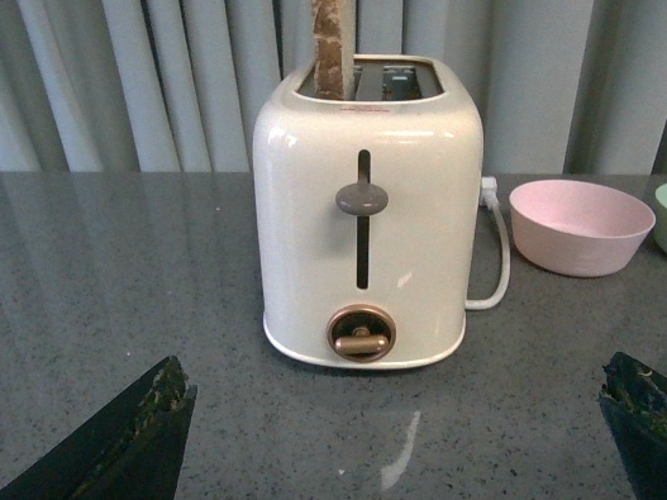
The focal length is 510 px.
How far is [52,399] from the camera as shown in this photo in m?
0.300

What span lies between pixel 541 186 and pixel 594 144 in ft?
0.687

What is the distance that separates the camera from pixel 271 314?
305 mm

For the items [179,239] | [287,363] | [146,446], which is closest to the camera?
[146,446]

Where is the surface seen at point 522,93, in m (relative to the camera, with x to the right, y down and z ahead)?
(0.216, -0.180, 0.575)

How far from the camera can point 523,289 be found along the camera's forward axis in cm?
39.6

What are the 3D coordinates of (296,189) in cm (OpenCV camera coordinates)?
(-1.8, -3.0, 25.3)

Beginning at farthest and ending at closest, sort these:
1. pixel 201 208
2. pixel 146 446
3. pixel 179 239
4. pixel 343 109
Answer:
1. pixel 201 208
2. pixel 179 239
3. pixel 343 109
4. pixel 146 446

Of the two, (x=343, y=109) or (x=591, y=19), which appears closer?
(x=343, y=109)

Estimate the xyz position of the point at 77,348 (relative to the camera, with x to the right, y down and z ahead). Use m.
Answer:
(-0.172, 0.066, 0.340)

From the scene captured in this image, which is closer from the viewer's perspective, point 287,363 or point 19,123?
point 287,363

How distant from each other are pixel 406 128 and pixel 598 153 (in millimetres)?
484

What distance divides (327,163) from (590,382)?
21.3 centimetres

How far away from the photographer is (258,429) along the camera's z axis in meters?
0.278

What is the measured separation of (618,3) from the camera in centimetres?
54.6

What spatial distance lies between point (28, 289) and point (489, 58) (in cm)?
53.3

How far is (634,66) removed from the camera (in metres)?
0.555

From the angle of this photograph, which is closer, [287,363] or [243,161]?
[287,363]

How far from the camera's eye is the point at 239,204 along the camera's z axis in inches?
21.42

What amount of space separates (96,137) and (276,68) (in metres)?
0.248

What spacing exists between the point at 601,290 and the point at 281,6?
42.4 centimetres

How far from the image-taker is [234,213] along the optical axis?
52.5 centimetres

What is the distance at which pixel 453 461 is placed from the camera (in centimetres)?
25.8
